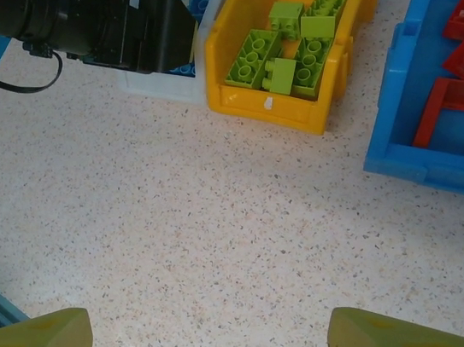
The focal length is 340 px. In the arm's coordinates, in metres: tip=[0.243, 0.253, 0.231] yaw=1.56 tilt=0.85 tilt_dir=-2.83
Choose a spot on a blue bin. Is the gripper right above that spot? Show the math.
Blue bin: pixel (408, 163)
Where the gripper would land: (297, 318)
Error right in the picture ≈ 0.095 m
Error up in the picture ≈ 0.105 m
Picture right, in the arm's axes = (cos(yaw), sin(yaw)) = (cos(1.56), sin(1.56)) = (0.011, 1.000)
Picture up, in the arm's axes = (-sin(yaw), cos(yaw)) = (-1.000, 0.011)
Move = error right × picture right + error up × picture up = 0.095 × (0.011, 1.000) + 0.105 × (-1.000, 0.011) = (-0.104, 0.096) m
Goal = tip + move = (0.243, 0.253) + (-0.104, 0.096) = (0.139, 0.349) m
Length of the move = √((-0.104)² + 0.096²) = 0.142 m
Lined up (within 0.02 m)? 0.142 ≥ 0.02, so no
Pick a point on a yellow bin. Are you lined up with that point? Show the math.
Yellow bin: pixel (267, 106)
Where the gripper would land: (297, 318)
Error right in the picture ≈ -0.004 m
Error up in the picture ≈ 0.184 m
Picture right, in the arm's axes = (cos(yaw), sin(yaw)) = (cos(1.56), sin(1.56)) = (0.011, 1.000)
Picture up, in the arm's axes = (-sin(yaw), cos(yaw)) = (-1.000, 0.011)
Move = error right × picture right + error up × picture up = -0.004 × (0.011, 1.000) + 0.184 × (-1.000, 0.011) = (-0.184, -0.002) m
Goal = tip + move = (0.243, 0.253) + (-0.184, -0.002) = (0.059, 0.251) m
Length of the move = √((-0.184)² + (-0.002)²) = 0.184 m
Lined up (within 0.02 m)? 0.184 ≥ 0.02, so no
